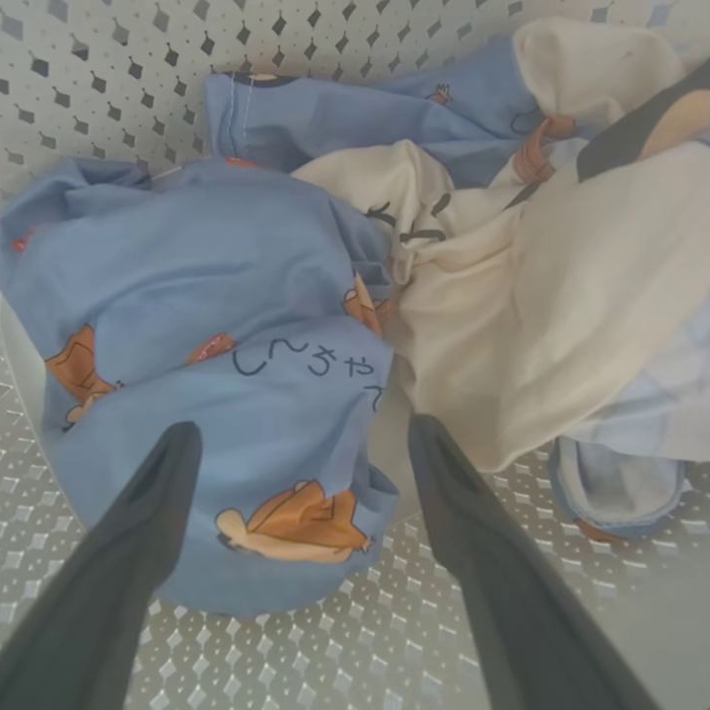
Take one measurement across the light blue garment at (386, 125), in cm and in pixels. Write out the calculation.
True span ≈ 12.1 cm
Edge pixels: (211, 148), (536, 106)
Apparent span = √((536 − 211)² + (148 − 106)²) = 328 px
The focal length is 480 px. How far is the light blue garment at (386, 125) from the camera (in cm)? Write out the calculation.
Distance = focal length × true span ÷ apparent span = 480 × 12.1 ÷ 328 = 17.7 cm
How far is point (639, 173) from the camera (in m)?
0.117
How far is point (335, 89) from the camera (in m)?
0.180
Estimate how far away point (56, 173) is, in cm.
17.0
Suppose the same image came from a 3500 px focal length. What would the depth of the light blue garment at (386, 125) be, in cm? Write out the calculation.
Distance = focal length × true span ÷ apparent span = 3500 × 12.1 ÷ 328 = 129.1 cm
